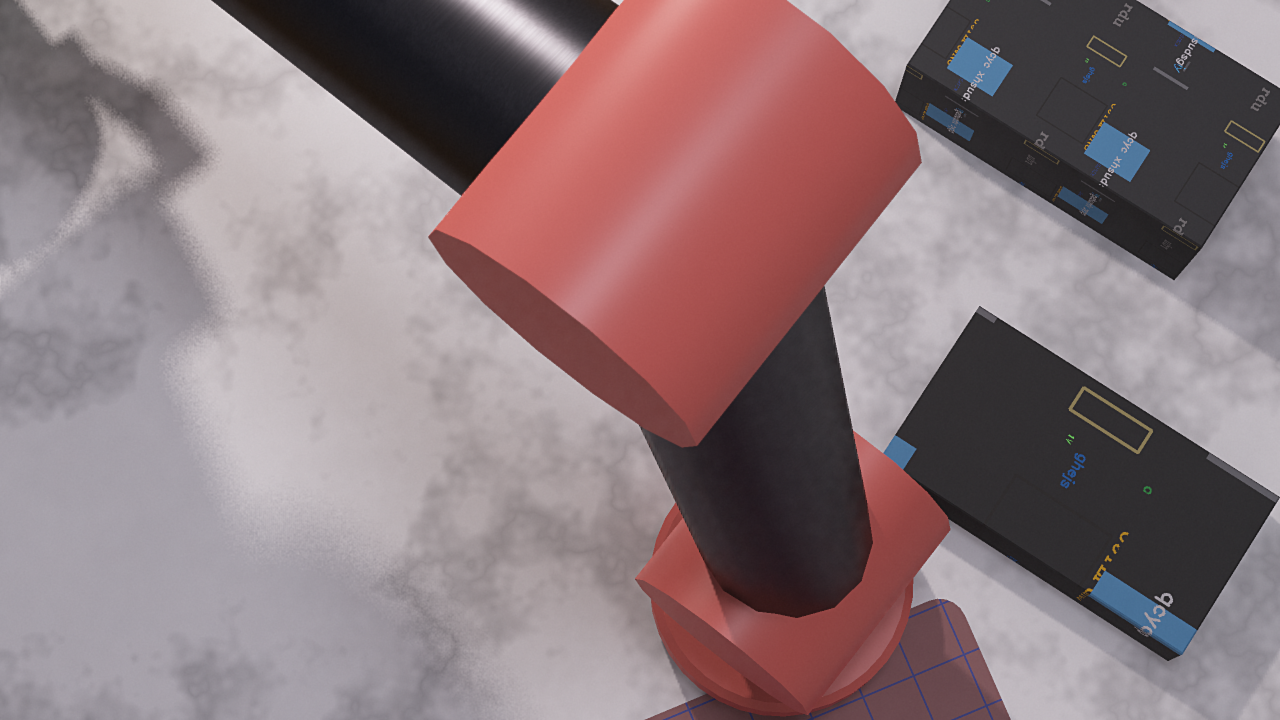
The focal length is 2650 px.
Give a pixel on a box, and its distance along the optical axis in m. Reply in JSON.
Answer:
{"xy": [1079, 484], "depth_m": 1.261}

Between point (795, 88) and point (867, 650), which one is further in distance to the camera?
point (867, 650)

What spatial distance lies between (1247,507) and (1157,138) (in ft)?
0.592

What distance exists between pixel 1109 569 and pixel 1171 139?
20.6 centimetres

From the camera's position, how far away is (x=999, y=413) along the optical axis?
1.268 metres

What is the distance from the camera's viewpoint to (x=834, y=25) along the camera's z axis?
134.5 centimetres

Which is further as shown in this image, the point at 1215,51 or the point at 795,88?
the point at 1215,51

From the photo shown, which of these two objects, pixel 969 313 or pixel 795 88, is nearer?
pixel 795 88

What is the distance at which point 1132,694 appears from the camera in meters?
1.278

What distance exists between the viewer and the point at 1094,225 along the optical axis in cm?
131.6

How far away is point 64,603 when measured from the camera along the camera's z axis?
1287 mm

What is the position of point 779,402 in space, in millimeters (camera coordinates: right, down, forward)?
(44, 13, 831)

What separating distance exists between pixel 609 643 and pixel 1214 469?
30.1 cm

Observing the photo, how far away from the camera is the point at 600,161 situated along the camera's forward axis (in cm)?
70.1

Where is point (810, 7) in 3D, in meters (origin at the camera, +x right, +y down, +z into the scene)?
(0.087, -0.179, 1.347)

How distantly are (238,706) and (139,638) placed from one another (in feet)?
0.193

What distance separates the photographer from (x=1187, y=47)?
127.1 centimetres

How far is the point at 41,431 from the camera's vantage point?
1304 mm
